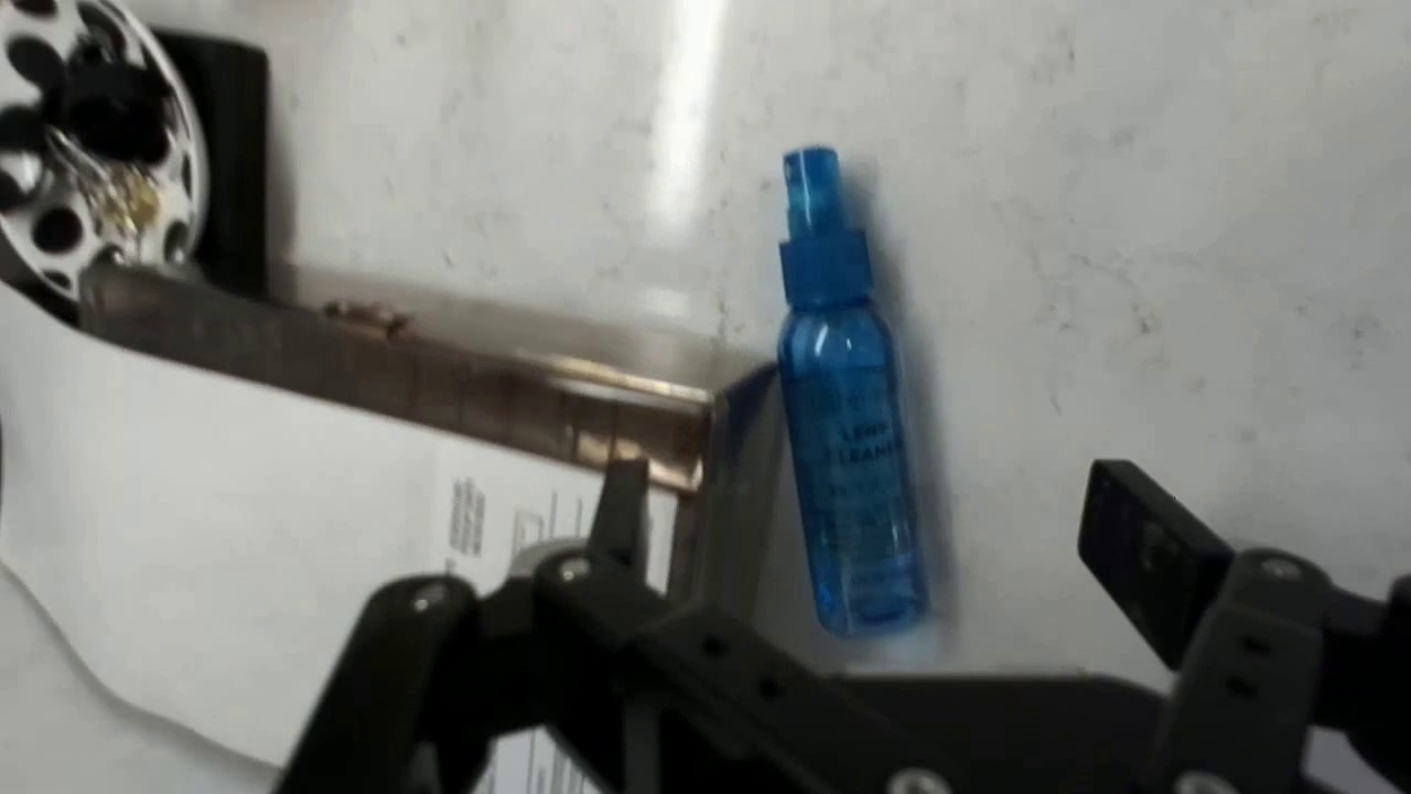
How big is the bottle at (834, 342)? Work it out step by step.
Actual span ≈ 13.1 cm
Edge pixels: (808, 148), (873, 633)
Span in pixels = √((873 − 808)² + (633 − 148)²) = 489 px
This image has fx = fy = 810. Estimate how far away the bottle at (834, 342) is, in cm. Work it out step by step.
Distance = focal length × actual span ÷ span in pixels = 810 × 13.1 ÷ 489 = 21.7 cm
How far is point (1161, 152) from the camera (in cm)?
19.7
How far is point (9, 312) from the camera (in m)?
0.266
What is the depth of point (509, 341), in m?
0.202
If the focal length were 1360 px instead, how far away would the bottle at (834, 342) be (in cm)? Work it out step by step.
Distance = focal length × actual span ÷ span in pixels = 1360 × 13.1 ÷ 489 = 36.4 cm
